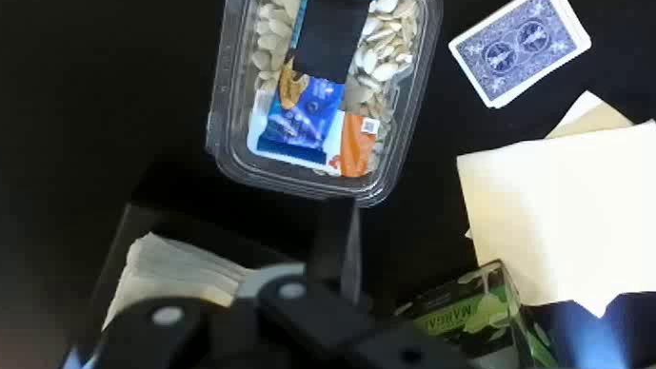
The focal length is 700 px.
Can you measure the black bar at (324, 48) to pixel (431, 232) (m)? Roughly is fine.
Answer: Around 0.22 m.
Is the black bar at (324, 48) nearer to the point the photo was taken from than pixel (130, 95)?
Answer: yes
At what distance from the camera does pixel (368, 236) appear (m)? Roughly is fine.
Answer: It's roughly 0.63 m from the lens.
What depth would a depth sensor at the camera report for pixel (305, 226) (m)? Roughly is fine.
Answer: The camera is 0.63 m from pixel (305, 226).
Camera distance of pixel (431, 232) (m)? Roughly is fine.
Answer: I'd say 0.62 m.
i need the depth for pixel (289, 253)
Answer in m. Roughly is fine.
Answer: It's roughly 0.63 m from the lens.
Compute the depth of pixel (198, 258) in camera coordinates. Answer in m. Roughly is fine.
Answer: Around 0.59 m.
the camera and pixel (536, 109) more than 0.3 m apart?
Answer: yes
